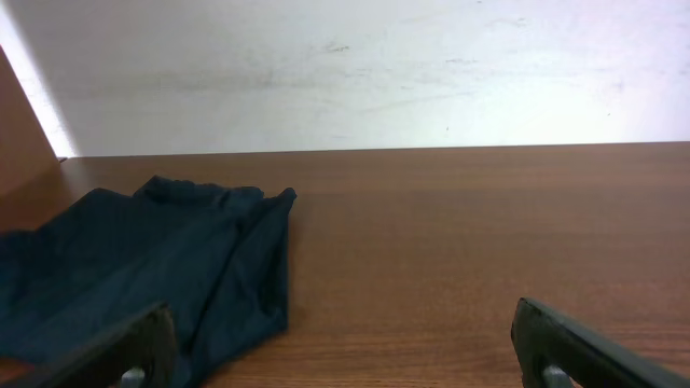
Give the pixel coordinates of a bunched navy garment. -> [141, 264]
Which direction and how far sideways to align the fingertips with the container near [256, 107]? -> No container in view, so I can't say.
